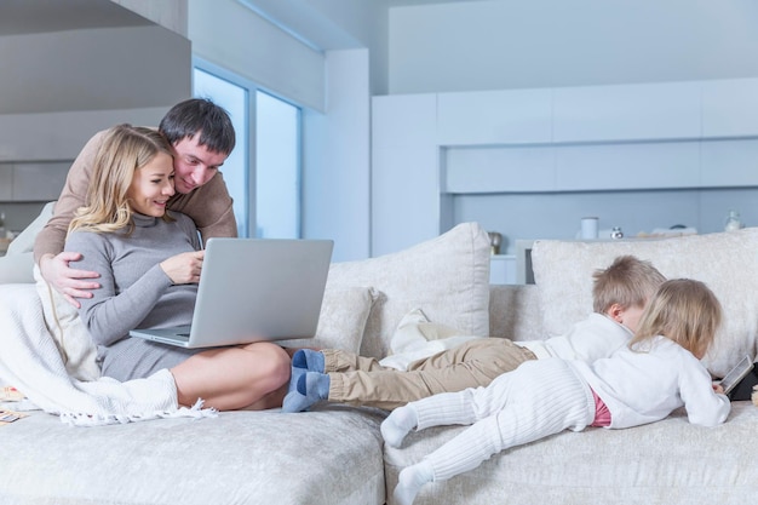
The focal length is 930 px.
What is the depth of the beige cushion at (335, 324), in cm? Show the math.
Edge pixels: (279, 344), (377, 293)
Real span ≈ 32.4 cm
Apparent span = sqrt((377 - 279)^2 + (344 - 293)^2) = 110 px
Distance = focal length * real span / apparent span = 930 * 32.4 / 110 = 273.9 cm
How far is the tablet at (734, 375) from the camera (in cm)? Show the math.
Edge pixels: (751, 359), (722, 390)
Real span ≈ 10.9 cm
Apparent span = sqrt((751 - 722)^2 + (390 - 359)^2) = 42 px
Distance = focal length * real span / apparent span = 930 * 10.9 / 42 = 241.4 cm
